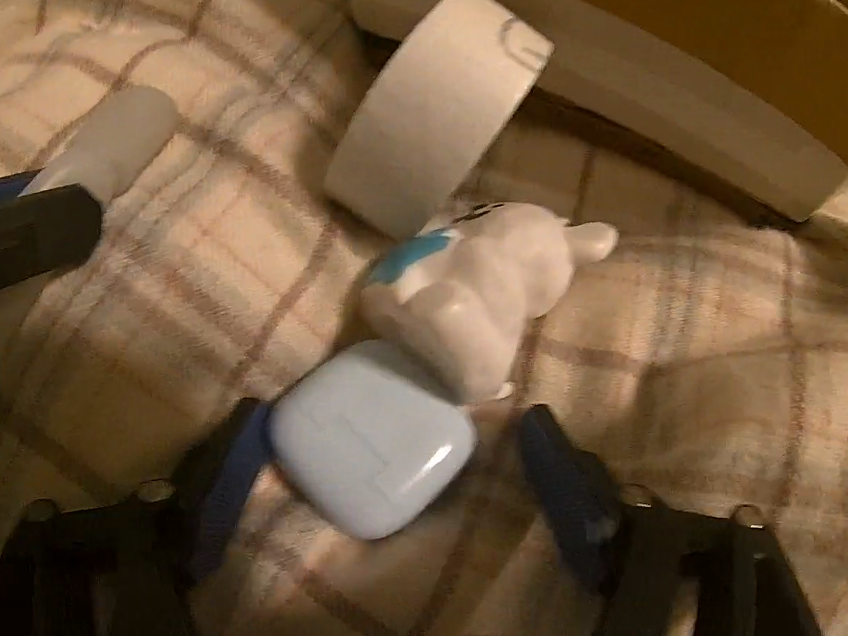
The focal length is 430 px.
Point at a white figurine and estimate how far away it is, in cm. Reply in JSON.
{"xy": [481, 300], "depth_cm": 10.2}
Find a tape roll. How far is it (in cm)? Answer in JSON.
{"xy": [438, 106], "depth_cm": 10.0}
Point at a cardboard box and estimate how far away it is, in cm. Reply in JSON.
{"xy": [641, 0], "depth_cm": 8.7}
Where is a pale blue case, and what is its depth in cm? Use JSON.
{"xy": [373, 453], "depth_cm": 9.7}
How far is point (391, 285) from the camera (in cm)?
10.5
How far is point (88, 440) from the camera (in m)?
0.08
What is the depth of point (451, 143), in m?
0.10
